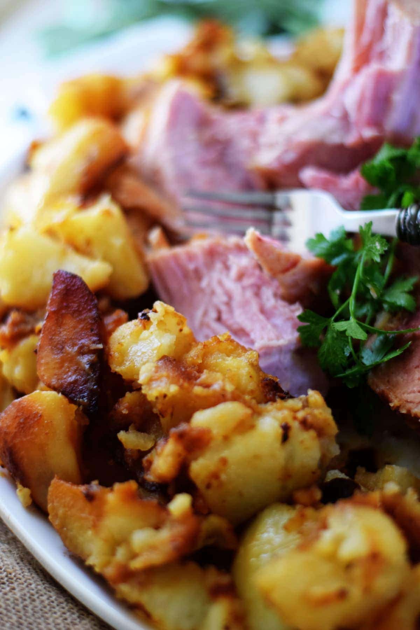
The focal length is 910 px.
the metal fork tine near column 237, row 197, width
Answer:
about 0.005 m
the pink ham slice near column 237, row 305, width
Answer:
about 0.042 m
the crispy browned crust near column 71, row 341, width
Answer:
about 0.020 m
The length of the roasted potato near column 250, row 453 is what?
Answer:
about 0.053 m
Of the crispy browned crust near column 71, row 341 and the metal fork tine near column 237, row 197, which one is farther from the camera?
Answer:
the metal fork tine
Please tell me how long the crispy browned crust near column 71, row 341 is.
Answer:
about 0.041 m
